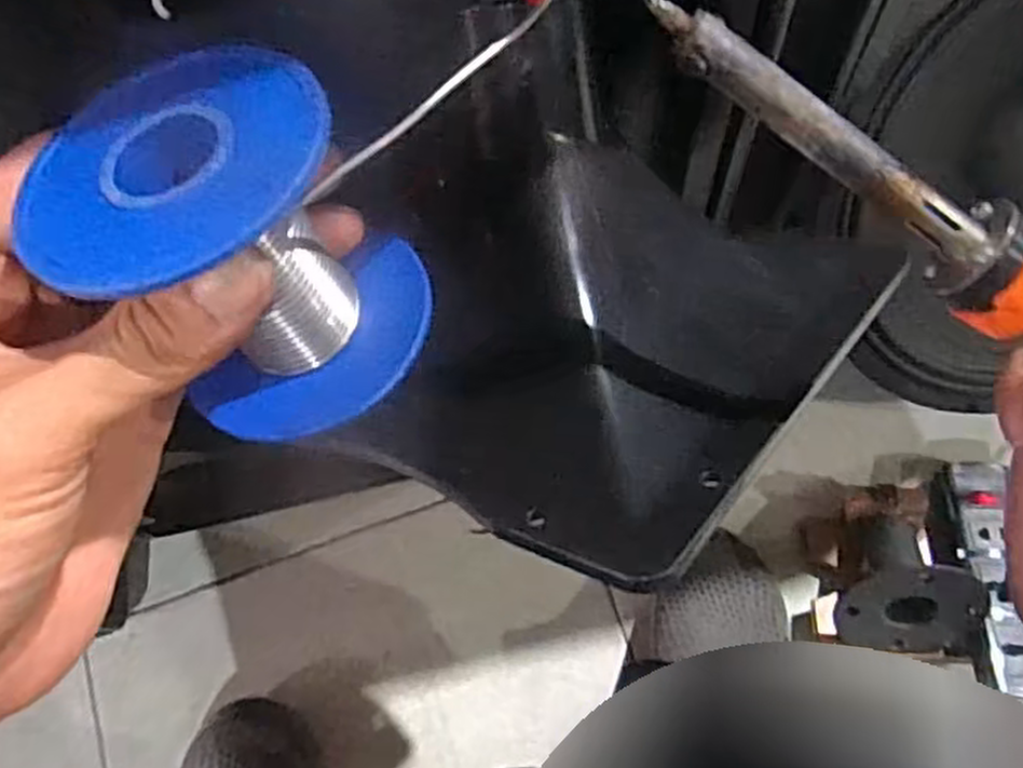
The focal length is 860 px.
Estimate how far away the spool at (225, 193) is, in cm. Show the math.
Opposite edges: (86, 105), (410, 373)
Real span ≈ 9.3 cm
Span in the image = √((410 − 86)² + (373 − 105)²) = 420 px
Depth = focal length × real span / span in the image = 860 × 9.3 / 420 = 19.0 cm
